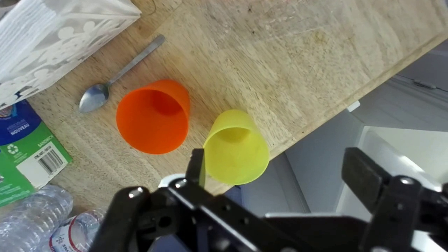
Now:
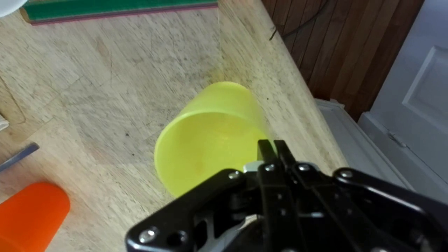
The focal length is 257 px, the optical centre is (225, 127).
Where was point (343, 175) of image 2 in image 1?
on the gripper
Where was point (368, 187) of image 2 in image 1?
on the gripper
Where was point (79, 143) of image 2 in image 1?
[203, 28]
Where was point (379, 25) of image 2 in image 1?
out of view
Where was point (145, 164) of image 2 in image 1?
[264, 41]
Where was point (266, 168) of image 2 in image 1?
on the gripper
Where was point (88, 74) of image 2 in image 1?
out of view
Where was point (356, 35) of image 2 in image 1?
out of view
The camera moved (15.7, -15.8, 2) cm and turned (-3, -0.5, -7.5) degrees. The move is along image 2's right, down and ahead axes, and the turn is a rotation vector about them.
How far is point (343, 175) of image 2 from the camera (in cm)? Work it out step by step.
Same point in image 1: it moves with the camera, so can't triangulate
Estimated depth ≈ 11.9 cm
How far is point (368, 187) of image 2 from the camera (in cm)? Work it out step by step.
Same point in image 1: it moves with the camera, so can't triangulate
Estimated depth ≈ 10.9 cm
